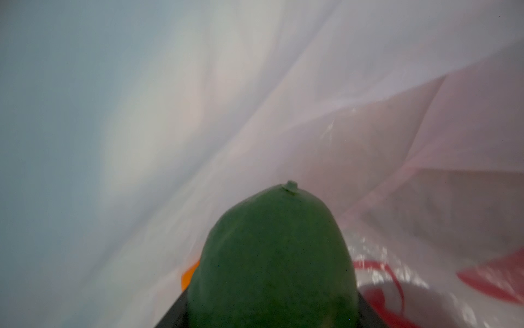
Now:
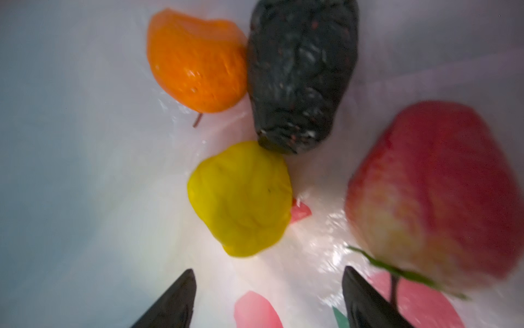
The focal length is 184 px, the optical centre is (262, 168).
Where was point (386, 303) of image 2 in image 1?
on the gripper
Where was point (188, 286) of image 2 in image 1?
on the gripper
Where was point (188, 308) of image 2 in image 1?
on the gripper
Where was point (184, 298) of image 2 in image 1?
on the gripper
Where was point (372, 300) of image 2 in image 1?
on the gripper
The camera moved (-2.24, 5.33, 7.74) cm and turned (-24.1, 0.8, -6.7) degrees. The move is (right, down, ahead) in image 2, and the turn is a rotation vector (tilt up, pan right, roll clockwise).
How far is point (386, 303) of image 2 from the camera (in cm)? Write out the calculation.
In image 1: it moves with the camera, so can't triangulate
Estimated depth ~ 6.9 cm
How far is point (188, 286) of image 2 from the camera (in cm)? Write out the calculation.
In image 1: it moves with the camera, so can't triangulate
Estimated depth ~ 8.6 cm
